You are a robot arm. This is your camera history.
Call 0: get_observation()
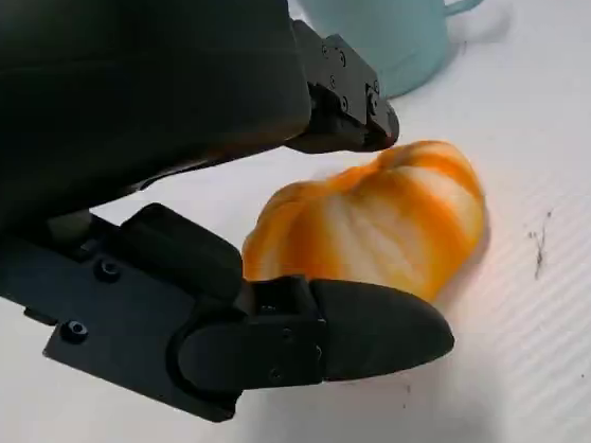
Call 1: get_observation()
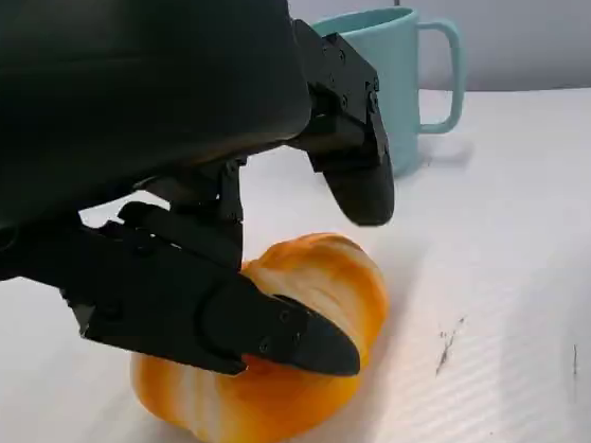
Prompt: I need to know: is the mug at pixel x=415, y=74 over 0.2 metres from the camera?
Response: yes

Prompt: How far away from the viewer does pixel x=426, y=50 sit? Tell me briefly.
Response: Around 0.425 metres.

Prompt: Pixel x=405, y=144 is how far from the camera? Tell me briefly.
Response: Pixel x=405, y=144 sits about 0.281 metres away.

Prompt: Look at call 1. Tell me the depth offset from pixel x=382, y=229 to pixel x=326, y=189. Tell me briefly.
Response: Pixel x=326, y=189 is farther by 0.059 metres.

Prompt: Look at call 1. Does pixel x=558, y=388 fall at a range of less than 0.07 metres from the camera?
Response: no

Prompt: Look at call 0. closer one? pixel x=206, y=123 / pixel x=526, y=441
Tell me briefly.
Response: Should be pixel x=206, y=123.

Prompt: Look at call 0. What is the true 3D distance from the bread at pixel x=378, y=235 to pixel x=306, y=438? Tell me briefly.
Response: Roughly 0.081 metres in a straight line.

